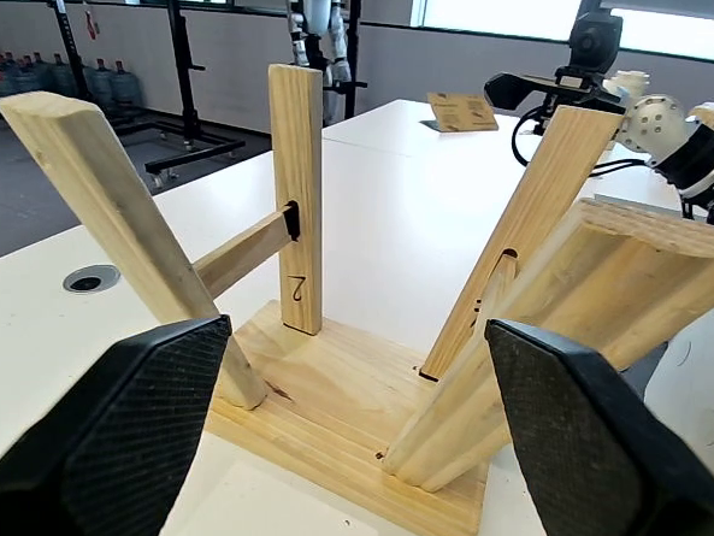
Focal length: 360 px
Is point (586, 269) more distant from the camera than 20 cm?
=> No.
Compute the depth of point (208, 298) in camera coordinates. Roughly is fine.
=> ~20 cm.
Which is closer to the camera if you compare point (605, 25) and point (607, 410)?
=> Point (607, 410).
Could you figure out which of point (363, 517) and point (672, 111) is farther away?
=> Point (672, 111).
